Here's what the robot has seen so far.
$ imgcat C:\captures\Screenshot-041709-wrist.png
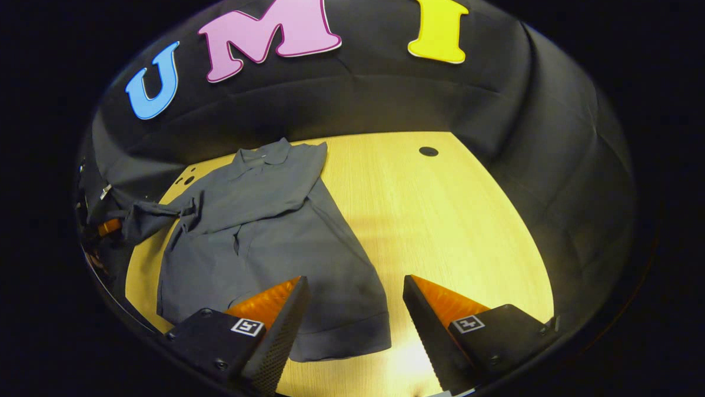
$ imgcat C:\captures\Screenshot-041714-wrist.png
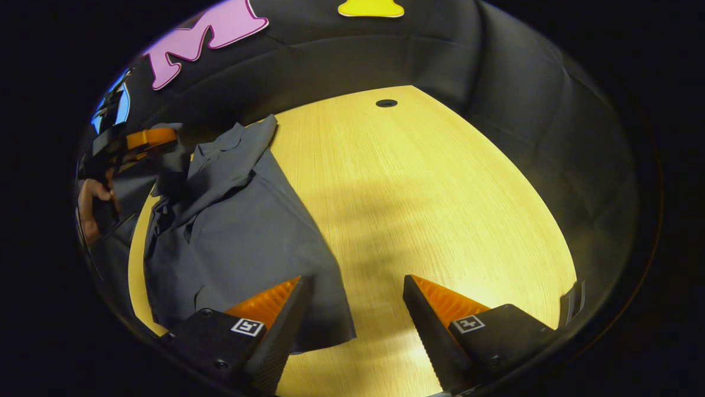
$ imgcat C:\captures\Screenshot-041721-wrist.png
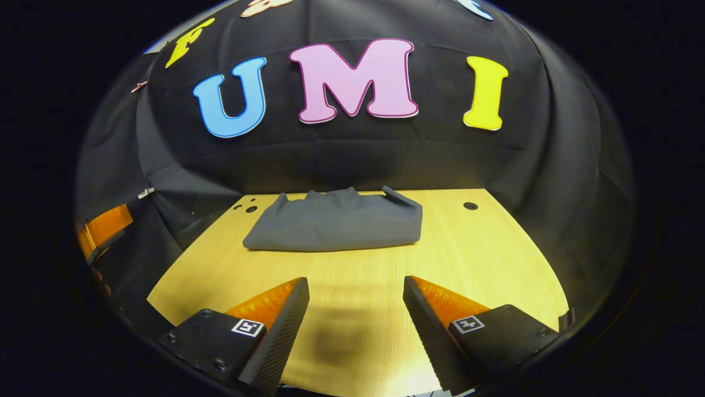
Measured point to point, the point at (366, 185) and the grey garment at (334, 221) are 10.1 inches apart.
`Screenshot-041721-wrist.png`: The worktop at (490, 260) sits 13.5 inches from the camera.
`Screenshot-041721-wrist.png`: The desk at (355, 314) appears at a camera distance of 11.2 inches.
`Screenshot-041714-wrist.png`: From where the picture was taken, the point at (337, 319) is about 6.0 inches away.
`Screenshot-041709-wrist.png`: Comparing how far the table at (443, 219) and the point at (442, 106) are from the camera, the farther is the point at (442, 106).
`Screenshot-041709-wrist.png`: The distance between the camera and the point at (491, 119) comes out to 17.6 inches.
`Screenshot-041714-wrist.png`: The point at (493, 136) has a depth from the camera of 15.1 inches.
